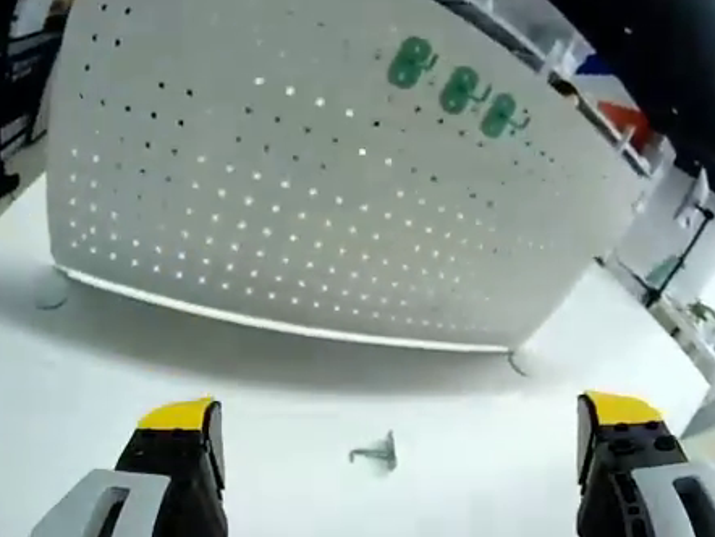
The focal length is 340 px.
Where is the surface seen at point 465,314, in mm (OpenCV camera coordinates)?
(148, 65, 458)

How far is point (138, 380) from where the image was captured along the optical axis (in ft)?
0.86

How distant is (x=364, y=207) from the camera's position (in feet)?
1.05

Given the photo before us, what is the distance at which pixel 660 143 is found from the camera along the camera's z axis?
285.2cm

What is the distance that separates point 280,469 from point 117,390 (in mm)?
164

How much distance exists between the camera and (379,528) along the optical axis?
246 millimetres

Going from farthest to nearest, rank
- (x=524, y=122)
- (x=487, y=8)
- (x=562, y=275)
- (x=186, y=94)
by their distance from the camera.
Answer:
(x=487, y=8) → (x=562, y=275) → (x=524, y=122) → (x=186, y=94)

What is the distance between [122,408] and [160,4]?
1.072 ft

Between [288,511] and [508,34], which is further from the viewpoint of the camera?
[508,34]

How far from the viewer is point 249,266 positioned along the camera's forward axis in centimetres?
33.5

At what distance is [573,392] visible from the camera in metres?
0.53

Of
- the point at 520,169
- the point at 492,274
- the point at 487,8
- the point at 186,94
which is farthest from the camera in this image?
the point at 487,8

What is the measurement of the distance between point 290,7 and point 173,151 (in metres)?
0.15

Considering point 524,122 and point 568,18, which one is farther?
point 568,18

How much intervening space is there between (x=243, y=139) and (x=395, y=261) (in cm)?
20.0

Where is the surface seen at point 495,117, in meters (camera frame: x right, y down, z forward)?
(0.127, -0.141, 0.280)

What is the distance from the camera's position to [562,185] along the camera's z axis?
0.35m

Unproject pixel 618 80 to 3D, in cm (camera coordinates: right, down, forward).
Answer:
(296.0, -213.5, 264.2)

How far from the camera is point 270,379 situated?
339mm

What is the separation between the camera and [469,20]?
6.779 feet

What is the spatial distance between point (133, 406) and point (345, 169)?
0.29 meters

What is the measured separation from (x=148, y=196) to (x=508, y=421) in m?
0.51

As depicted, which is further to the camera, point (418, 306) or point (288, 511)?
point (418, 306)
